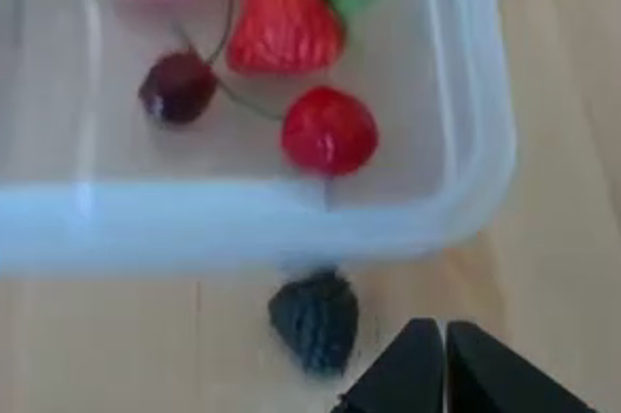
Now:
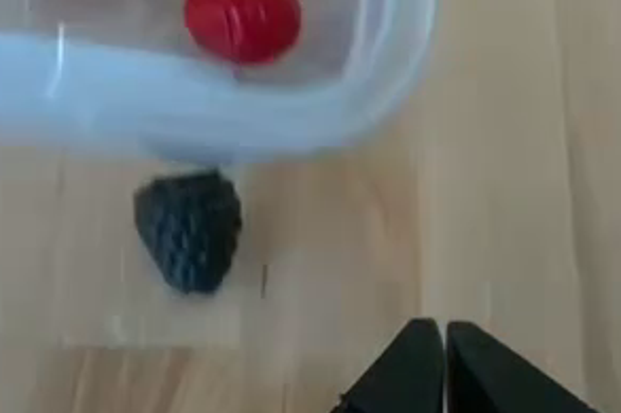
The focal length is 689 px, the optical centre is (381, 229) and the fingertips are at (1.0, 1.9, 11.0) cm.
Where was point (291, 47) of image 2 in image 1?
[373, 159]
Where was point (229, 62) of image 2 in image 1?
[325, 180]
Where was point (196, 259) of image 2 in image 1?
[329, 347]
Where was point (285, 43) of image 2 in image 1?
[369, 157]
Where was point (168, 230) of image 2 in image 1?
[305, 326]
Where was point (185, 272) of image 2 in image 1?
[320, 359]
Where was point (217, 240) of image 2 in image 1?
[344, 328]
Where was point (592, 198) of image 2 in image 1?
out of view
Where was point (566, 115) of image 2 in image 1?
[609, 184]
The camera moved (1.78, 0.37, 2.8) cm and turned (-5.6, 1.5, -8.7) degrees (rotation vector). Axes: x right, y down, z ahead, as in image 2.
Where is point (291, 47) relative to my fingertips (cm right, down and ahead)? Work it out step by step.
In image 1: (373, 159)
Lens distortion: small
With the camera's turn undone = (373, 159) rotated by (5.6, -1.5, 8.7) degrees = (371, 88)
Disparity in x = 371 - 291 = 80 px
Pixels from centre = 371 - 381 = -10 px
Depth = (focal length * move right - pixels from centre * move ahead) / disparity = (689 * 1.78 - (-10) * 2.8) / 80 = (1226.42 - (-28)) / 80 = 1254.42 / 80 = 15.7 cm
Right of the camera = (x - centre x) * depth / focal length = (291 - 381) * 15.7 / 689 = -2.1 cm
Down from the camera = (y - centre y) * depth / focal length = (47 - 229) * 15.7 / 689 = -4.1 cm
From the fingertips = (right, down, depth) - fingertips = (-2.1, -4.1, 15.7) - (1.0, 1.9, 11.0) = (-3.1, -6.0, 4.7) cm
Between the fingers? no
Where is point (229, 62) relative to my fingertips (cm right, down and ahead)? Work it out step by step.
In image 1: (325, 180)
Lens distortion: small
With the camera's turn undone = (325, 180) rotated by (5.6, -1.5, 8.7) degrees = (319, 102)
Disparity in x = 319 - 229 = 90 px
Pixels from centre = 319 - 381 = -62 px
Depth = (focal length * move right - pixels from centre * move ahead) / disparity = (689 * 1.78 - (-62) * 2.8) / 90 = (1226.42 - (-173.6)) / 90 = 1400.02 / 90 = 15.6 cm
Right of the camera = (x - centre x) * depth / focal length = (229 - 381) * 15.6 / 689 = -3.4 cm
Down from the camera = (y - centre y) * depth / focal length = (62 - 229) * 15.6 / 689 = -3.8 cm
From the fingertips = (right, down, depth) - fingertips = (-3.4, -3.8, 15.6) - (1.0, 1.9, 11.0) = (-4.4, -5.7, 4.6) cm
Between the fingers? no
